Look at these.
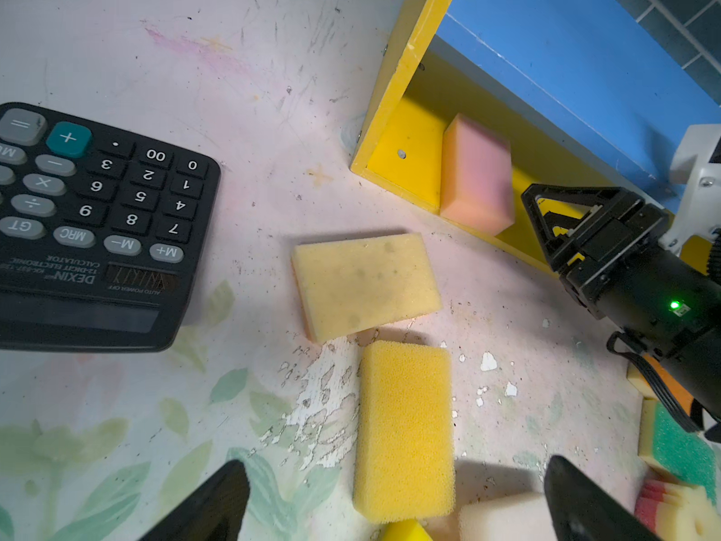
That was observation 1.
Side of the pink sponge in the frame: right.
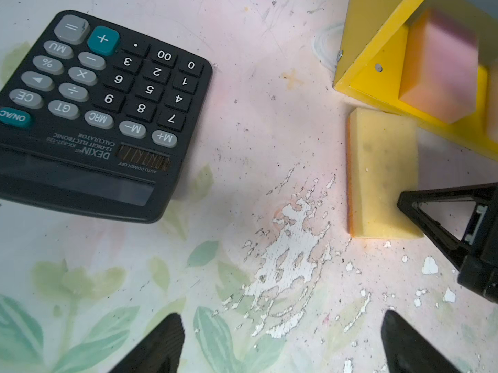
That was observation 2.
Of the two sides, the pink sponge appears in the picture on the right.
